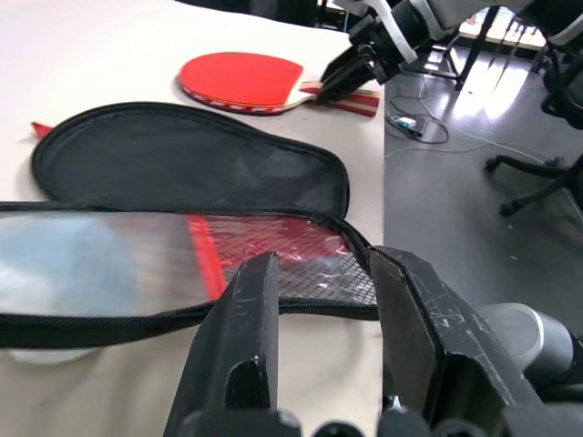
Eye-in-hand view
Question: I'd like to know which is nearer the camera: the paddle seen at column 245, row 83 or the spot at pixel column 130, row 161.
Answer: The spot at pixel column 130, row 161.

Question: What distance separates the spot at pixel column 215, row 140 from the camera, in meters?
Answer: It's roughly 0.344 m from the lens.

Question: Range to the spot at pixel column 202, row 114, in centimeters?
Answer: The spot at pixel column 202, row 114 sits about 37.0 cm away.

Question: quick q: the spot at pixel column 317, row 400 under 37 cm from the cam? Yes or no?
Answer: Yes.

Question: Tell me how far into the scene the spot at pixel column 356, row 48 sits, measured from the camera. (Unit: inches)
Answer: 15.0 in, roughly.

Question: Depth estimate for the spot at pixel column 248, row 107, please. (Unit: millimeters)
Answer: That's 394 mm.

